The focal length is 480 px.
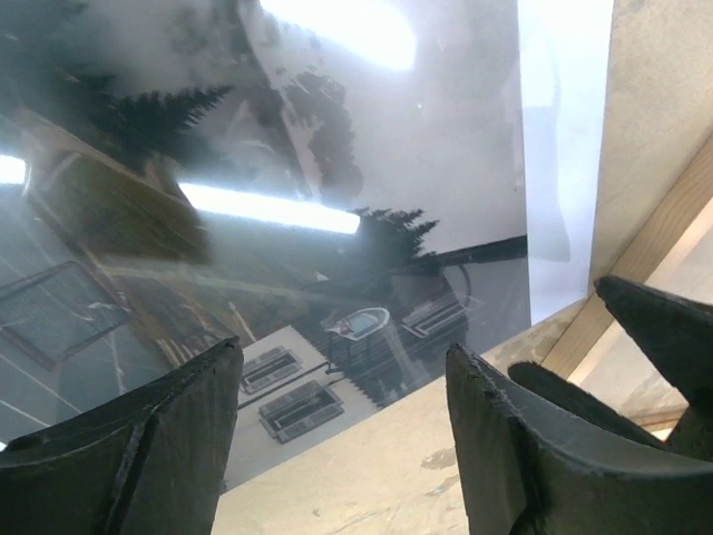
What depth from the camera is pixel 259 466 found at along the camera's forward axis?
0.247 m

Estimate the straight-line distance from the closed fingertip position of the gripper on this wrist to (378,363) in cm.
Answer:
8.8

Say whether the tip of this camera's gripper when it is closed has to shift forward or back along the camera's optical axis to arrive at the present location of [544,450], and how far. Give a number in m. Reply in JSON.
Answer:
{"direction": "back", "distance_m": 0.079}

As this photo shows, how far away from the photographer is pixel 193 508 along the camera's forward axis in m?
0.106

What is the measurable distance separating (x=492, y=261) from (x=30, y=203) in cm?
17.5

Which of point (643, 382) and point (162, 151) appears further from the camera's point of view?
point (643, 382)

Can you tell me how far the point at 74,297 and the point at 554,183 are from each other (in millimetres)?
186

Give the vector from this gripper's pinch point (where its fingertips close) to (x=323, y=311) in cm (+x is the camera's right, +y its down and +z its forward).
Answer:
(-1.0, -0.8, 4.8)

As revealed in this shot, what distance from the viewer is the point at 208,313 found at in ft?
0.577

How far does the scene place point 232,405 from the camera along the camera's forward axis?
137mm

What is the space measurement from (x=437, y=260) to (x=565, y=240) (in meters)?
0.073

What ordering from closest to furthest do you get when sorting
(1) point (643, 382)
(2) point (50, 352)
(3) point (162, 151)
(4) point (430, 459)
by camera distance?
(3) point (162, 151) → (2) point (50, 352) → (4) point (430, 459) → (1) point (643, 382)

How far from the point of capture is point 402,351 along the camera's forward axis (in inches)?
9.18

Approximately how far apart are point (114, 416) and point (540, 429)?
0.247 ft

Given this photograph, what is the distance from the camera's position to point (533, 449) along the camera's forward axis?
7.3 centimetres

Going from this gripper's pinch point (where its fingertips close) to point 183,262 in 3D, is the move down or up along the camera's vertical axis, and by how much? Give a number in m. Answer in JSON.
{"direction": "up", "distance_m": 0.027}

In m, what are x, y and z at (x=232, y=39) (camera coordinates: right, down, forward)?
(-0.032, -0.059, 0.125)

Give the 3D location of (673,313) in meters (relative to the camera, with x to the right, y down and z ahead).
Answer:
(0.143, 0.021, 0.210)

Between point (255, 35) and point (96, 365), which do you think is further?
point (96, 365)

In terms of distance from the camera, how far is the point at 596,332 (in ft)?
0.902

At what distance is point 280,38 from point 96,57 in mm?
45

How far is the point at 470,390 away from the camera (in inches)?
4.47

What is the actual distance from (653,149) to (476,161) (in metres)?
0.105

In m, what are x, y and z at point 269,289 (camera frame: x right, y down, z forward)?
(-0.032, 0.008, 0.180)

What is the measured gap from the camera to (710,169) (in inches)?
9.06

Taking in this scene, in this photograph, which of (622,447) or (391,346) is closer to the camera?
(622,447)

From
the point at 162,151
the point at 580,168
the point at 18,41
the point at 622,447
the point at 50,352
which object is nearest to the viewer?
the point at 622,447
